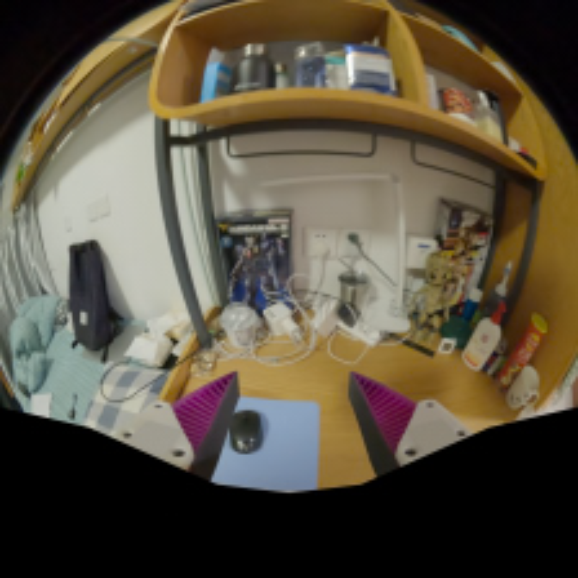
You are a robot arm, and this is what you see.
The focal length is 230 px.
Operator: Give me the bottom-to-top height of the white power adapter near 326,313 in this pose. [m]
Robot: Approximately 0.100 meters.
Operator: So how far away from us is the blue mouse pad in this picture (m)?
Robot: Approximately 0.331 meters.
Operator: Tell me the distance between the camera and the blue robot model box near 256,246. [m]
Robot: Approximately 0.558 meters.
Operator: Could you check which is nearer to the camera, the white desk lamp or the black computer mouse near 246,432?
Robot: The black computer mouse.
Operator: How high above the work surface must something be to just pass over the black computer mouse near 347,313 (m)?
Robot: Approximately 0.103 meters.
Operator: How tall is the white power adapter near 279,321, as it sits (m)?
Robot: Approximately 0.064 meters.
